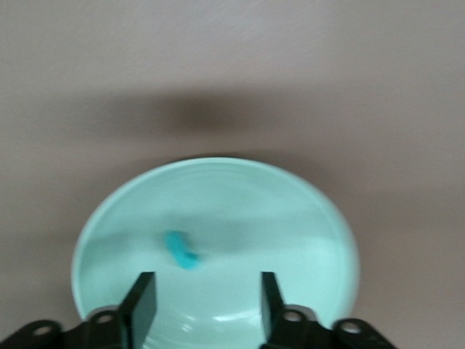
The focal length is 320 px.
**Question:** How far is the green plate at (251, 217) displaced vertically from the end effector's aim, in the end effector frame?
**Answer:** Up 20 millimetres

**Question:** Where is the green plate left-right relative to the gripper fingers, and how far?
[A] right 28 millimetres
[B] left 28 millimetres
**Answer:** A

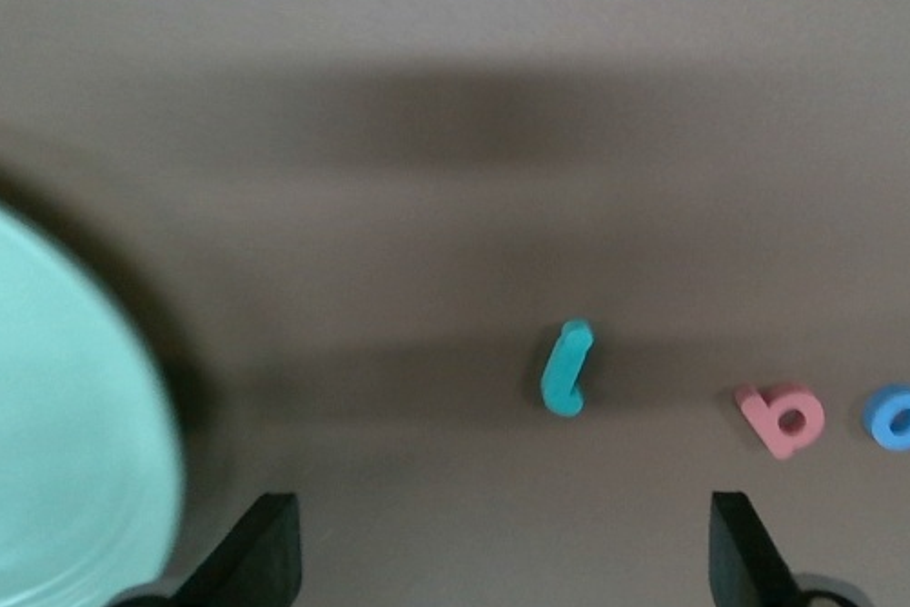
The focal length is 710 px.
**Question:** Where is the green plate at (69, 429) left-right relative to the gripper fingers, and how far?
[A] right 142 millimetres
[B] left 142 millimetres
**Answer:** B

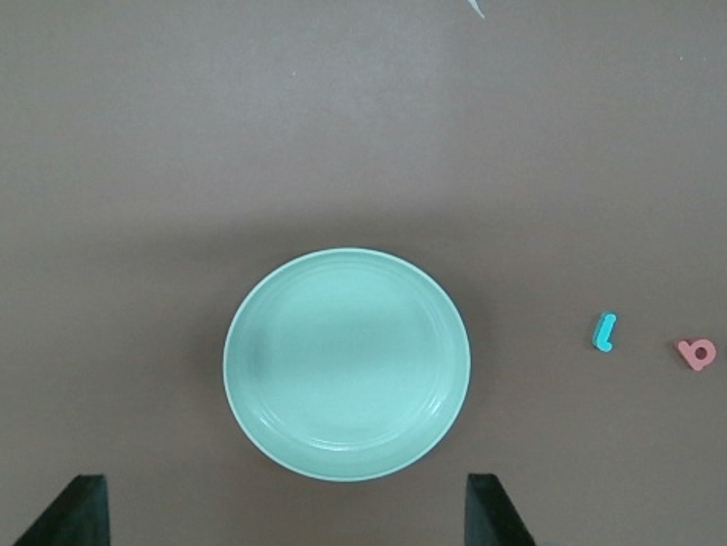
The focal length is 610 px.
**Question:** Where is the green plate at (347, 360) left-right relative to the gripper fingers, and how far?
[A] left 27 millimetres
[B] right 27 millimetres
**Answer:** B

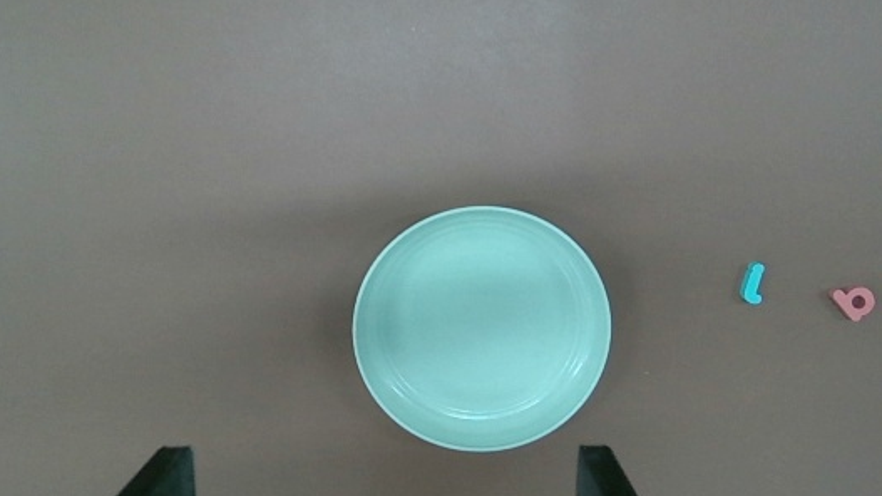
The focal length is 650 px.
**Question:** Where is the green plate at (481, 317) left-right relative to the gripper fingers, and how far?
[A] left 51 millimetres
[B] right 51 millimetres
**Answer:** B

